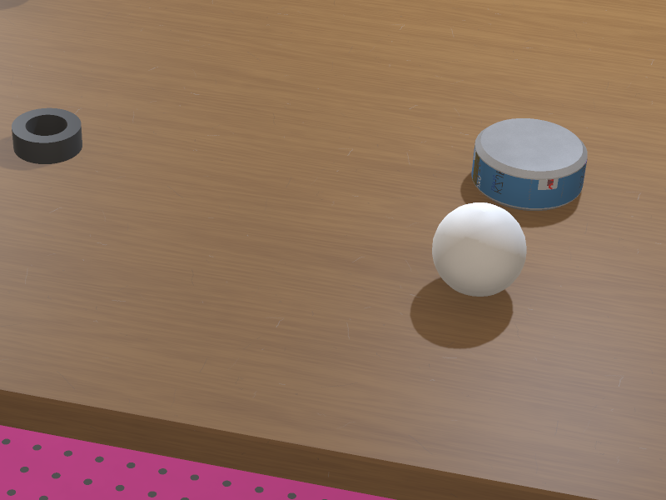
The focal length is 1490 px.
[INFO] larger camera distance the spot at pixel x=473, y=161 or the ball near x=479, y=249: The spot at pixel x=473, y=161.
[INFO] the can near x=529, y=164 depth from viewpoint: 43.2 in.
[INFO] deeper of the spot at pixel x=625, y=43 and the spot at pixel x=466, y=226: The spot at pixel x=625, y=43.
